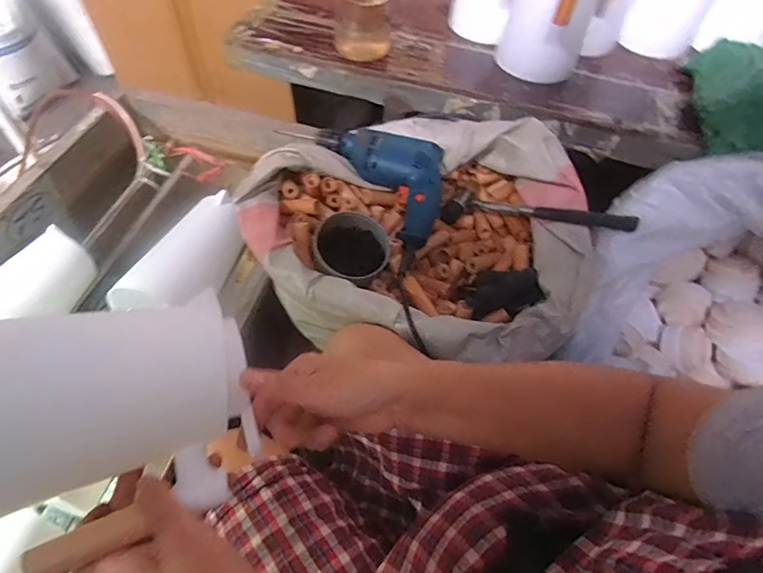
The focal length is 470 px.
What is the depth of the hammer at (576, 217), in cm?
68.2
